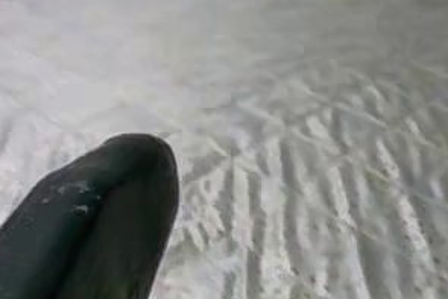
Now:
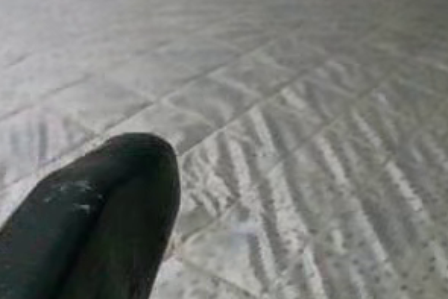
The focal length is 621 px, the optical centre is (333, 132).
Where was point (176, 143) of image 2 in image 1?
[183, 172]
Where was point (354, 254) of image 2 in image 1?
[334, 297]
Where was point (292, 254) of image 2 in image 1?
[268, 294]
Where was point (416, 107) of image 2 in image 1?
out of view
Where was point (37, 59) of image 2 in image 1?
[81, 91]
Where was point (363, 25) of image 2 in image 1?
[416, 47]
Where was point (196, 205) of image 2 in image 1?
[185, 239]
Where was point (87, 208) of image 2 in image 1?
on the gripper
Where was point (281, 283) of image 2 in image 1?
out of view
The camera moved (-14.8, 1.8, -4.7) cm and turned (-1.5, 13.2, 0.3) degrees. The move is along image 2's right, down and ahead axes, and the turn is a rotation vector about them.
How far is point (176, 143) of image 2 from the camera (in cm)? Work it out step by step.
Same point in image 1: (183, 172)
Lens distortion: small
With the camera's turn undone = (183, 172) rotated by (1.5, -13.2, -0.3) degrees = (20, 160)
Disparity in x = 20 − 176 = -156 px
Pixels from centre = 20 − 333 = -313 px
Depth = (focal length × move right − pixels from centre × move ahead) ÷ disparity = (621 × (-14.8) − (-313) × (-4.7)) ÷ (-156) = (-9190.8 − 1471.1) ÷ (-156) = -10661.9 ÷ (-156) = 68.3 cm
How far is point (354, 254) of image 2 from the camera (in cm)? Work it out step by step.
Same point in image 1: (334, 297)
Lens distortion: small
With the camera's turn undone = (334, 297) rotated by (1.5, -13.2, -0.3) degrees = (190, 284)
Disparity in x = 190 − 354 = -164 px
Pixels from centre = 190 − 333 = -143 px
Depth = (focal length × move right − pixels from centre × move ahead) ÷ disparity = (621 × (-14.8) − (-143) × (-4.7)) ÷ (-164) = (-9190.8 − 672.1) ÷ (-164) = -9862.9 ÷ (-164) = 60.1 cm
